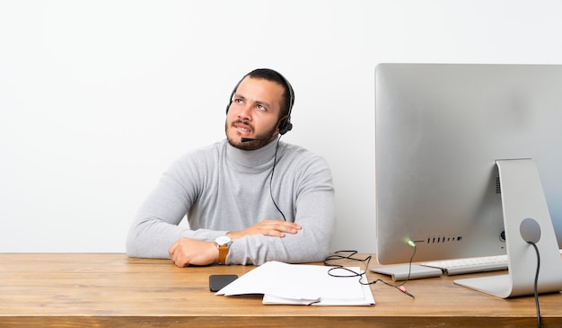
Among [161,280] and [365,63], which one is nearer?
[161,280]

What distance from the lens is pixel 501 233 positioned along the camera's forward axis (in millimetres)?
1260

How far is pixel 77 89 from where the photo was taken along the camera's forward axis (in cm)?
265

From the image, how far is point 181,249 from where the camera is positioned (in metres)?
1.50

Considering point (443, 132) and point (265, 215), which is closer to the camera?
point (443, 132)

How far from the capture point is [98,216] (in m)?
2.70

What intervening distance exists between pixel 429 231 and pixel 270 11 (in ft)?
5.49

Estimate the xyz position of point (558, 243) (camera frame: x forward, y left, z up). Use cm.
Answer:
(128, -64, -18)

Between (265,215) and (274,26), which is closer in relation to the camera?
(265,215)

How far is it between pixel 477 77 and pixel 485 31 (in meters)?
1.62

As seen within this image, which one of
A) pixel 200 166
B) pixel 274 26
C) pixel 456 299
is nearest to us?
pixel 456 299

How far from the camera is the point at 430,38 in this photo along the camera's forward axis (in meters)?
2.62

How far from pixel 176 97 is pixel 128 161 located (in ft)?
1.26

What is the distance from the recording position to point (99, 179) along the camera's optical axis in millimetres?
2672

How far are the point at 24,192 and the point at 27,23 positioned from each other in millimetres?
813

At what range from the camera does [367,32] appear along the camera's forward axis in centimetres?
260

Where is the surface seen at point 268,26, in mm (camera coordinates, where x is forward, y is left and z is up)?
(2596, 57, 645)

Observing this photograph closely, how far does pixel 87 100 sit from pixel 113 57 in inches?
9.4

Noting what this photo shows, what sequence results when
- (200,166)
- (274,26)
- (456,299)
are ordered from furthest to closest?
(274,26) > (200,166) > (456,299)

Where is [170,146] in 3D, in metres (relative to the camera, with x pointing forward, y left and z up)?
(2.64, 0.53, 0.08)

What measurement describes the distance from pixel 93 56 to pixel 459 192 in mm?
2010

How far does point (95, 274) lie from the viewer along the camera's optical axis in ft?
4.50

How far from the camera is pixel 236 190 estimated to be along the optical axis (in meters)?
2.09
